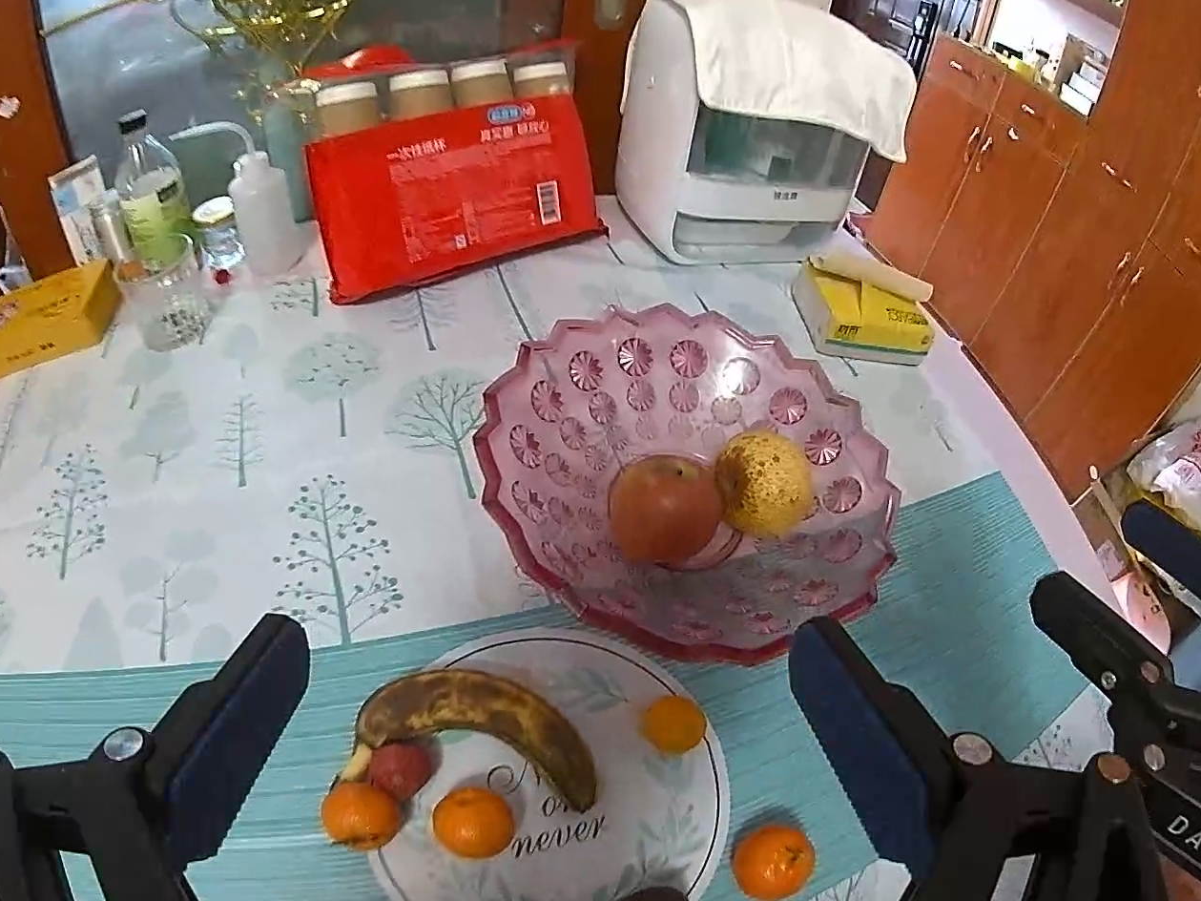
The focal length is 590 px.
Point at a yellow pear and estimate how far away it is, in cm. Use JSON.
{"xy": [764, 479], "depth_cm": 34.7}
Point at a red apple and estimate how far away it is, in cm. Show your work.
Location: (665, 508)
Opposite edges: (608, 511), (722, 511)
Size in the image = 722 - 608 = 114 px
Real size ≈ 7.0 cm
Depth = focal length × real size / size in the image = 590 × 7.0 / 114 = 36.2 cm
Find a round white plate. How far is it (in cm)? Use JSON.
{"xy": [671, 821], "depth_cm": 27.5}
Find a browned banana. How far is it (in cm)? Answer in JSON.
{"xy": [480, 722], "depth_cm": 28.4}
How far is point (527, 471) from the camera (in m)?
0.36
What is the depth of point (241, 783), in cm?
7.6
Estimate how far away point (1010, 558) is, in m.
0.39
